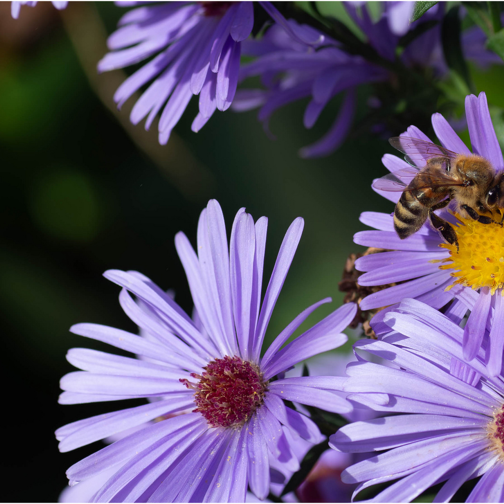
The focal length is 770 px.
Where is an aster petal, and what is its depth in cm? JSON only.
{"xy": [398, 430], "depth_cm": 7.4}
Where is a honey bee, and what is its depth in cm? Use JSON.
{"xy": [443, 187], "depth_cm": 8.6}
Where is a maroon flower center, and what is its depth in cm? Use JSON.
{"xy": [227, 391], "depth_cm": 8.4}
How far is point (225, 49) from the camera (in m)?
0.090
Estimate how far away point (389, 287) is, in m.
0.083
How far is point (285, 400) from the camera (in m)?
0.080
